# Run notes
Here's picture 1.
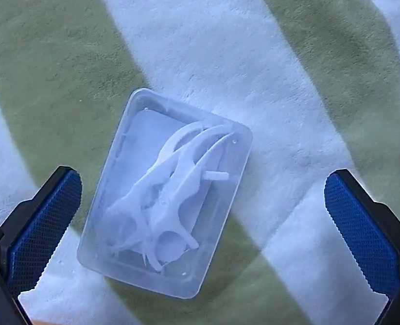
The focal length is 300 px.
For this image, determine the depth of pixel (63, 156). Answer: Pixel (63, 156) lies at roughly 12.5 centimeters from the camera.
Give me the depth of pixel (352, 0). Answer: In camera coordinates, pixel (352, 0) has a depth of 13.6 centimeters.
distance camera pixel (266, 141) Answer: The depth of pixel (266, 141) is 13.9 centimeters.
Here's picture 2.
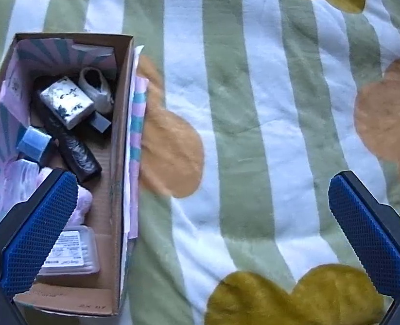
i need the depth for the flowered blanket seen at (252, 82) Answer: The depth of the flowered blanket seen at (252, 82) is 45.9 centimeters.
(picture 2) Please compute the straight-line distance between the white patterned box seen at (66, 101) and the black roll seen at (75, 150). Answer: From the white patterned box seen at (66, 101) to the black roll seen at (75, 150) it is 6.4 centimeters.
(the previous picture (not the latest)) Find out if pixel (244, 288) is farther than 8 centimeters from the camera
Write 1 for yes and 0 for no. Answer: 1
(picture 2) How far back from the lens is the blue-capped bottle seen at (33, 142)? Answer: The image puts the blue-capped bottle seen at (33, 142) at a depth of 34.2 centimeters.
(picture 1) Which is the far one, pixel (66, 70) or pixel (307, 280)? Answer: Looking at pixel (66, 70) and pixel (307, 280), the one further back is pixel (307, 280).
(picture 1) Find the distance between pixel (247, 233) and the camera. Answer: Pixel (247, 233) is at a depth of 14.2 centimeters.
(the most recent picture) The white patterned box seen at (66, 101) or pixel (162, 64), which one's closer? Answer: Comparing how far pixel (162, 64) and the white patterned box seen at (66, 101) are from the camera, the nearer is the white patterned box seen at (66, 101).
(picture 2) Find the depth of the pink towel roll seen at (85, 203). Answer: Measured from the camera, the pink towel roll seen at (85, 203) is 33.8 centimeters away.
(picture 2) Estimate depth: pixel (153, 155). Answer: As far as I can tell, pixel (153, 155) is 40.2 centimeters from the camera.
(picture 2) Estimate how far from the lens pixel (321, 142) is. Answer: From where the picture was taken, pixel (321, 142) is about 45.4 centimeters away.
